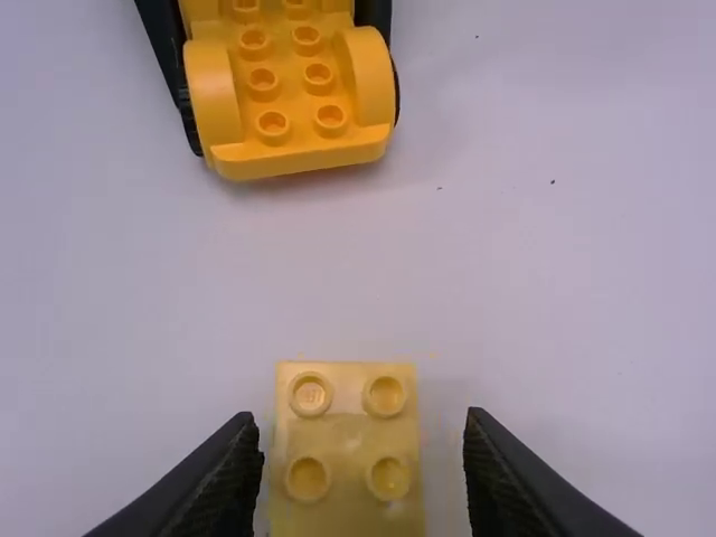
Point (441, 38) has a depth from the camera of 0.17 m.
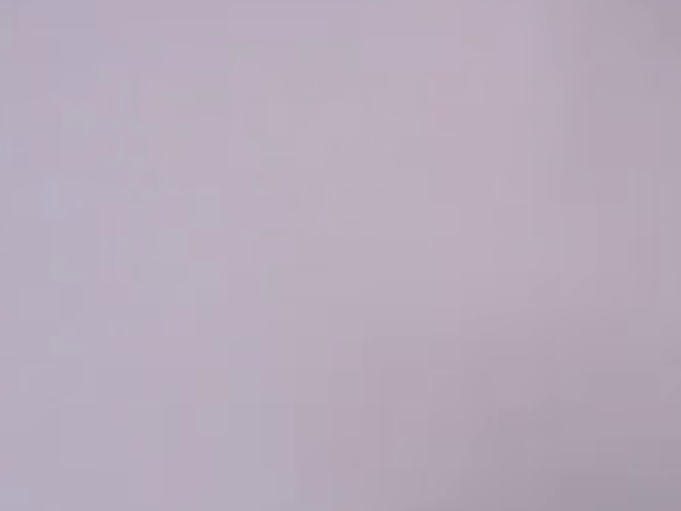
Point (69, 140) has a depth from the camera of 0.37 m.
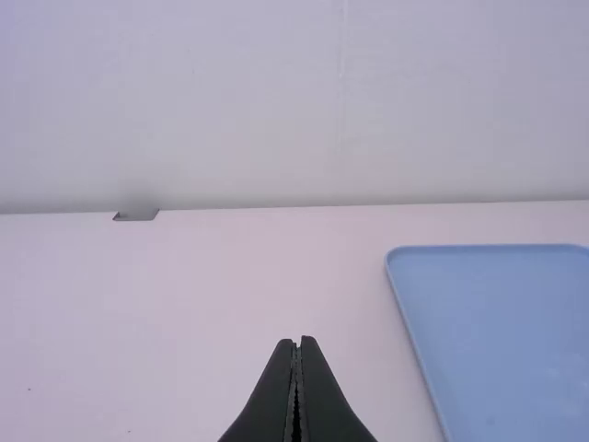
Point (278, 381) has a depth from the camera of 0.07 m.
